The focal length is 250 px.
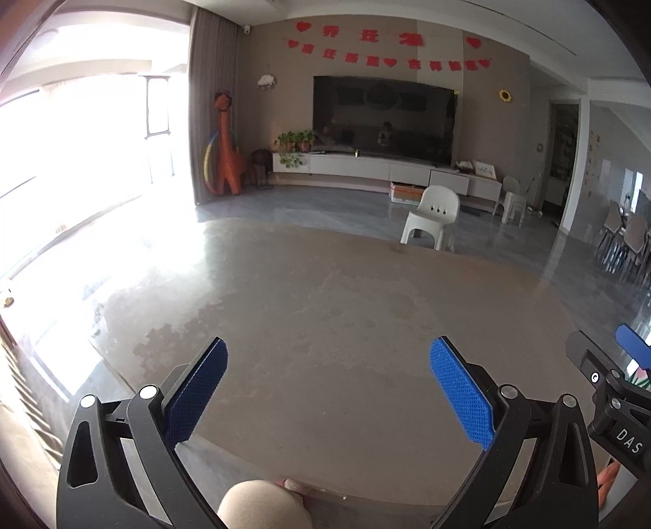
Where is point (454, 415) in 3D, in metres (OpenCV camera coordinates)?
(0.184, 0.207, 0.283)

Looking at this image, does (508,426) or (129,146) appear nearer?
(508,426)

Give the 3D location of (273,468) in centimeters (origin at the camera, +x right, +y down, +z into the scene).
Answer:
(-6.4, 23.6, 22.8)

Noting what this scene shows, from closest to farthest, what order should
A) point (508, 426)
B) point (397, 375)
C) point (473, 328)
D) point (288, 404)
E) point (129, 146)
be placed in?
point (508, 426)
point (288, 404)
point (397, 375)
point (473, 328)
point (129, 146)

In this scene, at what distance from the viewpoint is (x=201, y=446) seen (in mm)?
238

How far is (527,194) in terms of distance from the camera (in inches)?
128.44

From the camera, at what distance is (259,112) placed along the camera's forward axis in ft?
8.413

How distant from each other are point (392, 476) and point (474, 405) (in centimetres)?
25.3

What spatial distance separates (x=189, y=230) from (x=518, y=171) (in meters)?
3.412

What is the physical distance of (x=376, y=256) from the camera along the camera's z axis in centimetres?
66.9

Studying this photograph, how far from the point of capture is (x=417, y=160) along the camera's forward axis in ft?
8.013

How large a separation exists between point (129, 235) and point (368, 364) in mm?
2497

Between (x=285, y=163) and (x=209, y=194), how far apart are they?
940 millimetres

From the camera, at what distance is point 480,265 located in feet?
2.147

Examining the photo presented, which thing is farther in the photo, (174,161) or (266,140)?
(174,161)

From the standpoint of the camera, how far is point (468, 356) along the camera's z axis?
37.6 cm

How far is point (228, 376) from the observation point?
0.341 meters
